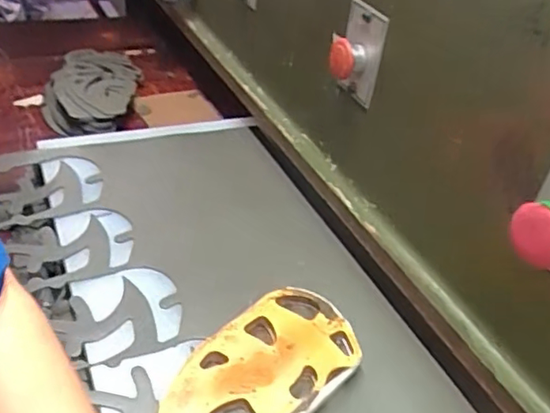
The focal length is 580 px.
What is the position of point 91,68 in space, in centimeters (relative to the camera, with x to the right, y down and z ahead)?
(-27.5, -20.7, 88.2)

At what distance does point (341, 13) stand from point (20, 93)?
52.4cm

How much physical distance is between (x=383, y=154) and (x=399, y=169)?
29mm

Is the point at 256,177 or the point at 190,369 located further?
the point at 256,177

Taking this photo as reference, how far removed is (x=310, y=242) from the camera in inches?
24.59

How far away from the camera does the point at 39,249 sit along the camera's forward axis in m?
0.584

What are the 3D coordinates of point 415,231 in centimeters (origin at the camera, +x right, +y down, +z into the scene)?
(13.3, 2.4, 54.5)

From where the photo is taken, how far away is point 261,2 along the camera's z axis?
106.6cm

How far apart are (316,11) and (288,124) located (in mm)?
373

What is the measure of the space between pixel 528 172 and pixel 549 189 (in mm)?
27

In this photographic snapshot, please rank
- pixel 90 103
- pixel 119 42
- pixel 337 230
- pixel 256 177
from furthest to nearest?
pixel 119 42, pixel 90 103, pixel 256 177, pixel 337 230

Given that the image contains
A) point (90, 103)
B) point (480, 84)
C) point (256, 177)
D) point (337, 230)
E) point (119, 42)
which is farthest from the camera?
point (119, 42)

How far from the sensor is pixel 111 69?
0.893 metres

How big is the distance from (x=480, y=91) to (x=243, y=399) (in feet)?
0.981

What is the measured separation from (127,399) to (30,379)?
0.471 ft

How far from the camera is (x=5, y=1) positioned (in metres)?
1.264

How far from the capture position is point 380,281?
56.3 cm

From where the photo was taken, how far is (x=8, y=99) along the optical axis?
2.895 feet

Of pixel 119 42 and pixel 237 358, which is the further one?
pixel 119 42

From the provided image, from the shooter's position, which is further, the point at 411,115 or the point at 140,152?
the point at 140,152

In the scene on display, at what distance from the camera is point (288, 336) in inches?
19.44

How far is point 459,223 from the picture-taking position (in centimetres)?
49.5

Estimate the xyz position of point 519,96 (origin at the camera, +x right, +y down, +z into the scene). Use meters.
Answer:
(0.176, -0.079, 0.415)
